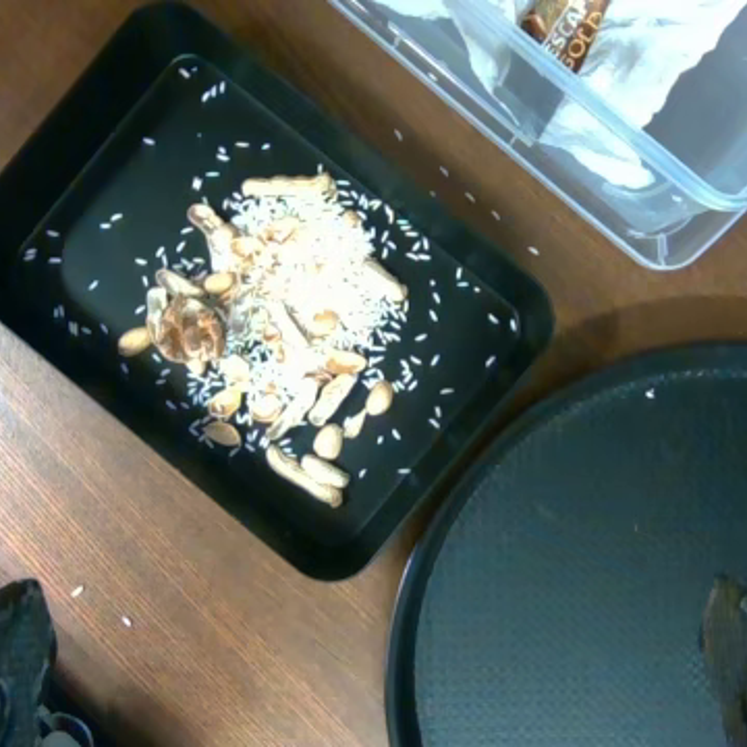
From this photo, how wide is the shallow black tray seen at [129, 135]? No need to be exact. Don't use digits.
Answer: One hundred ninety-seven millimetres
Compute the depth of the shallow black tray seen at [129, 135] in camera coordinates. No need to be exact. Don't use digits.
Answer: Three hundred eighty millimetres
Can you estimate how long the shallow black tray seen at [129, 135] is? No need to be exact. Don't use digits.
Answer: Two hundred seventy-eight millimetres
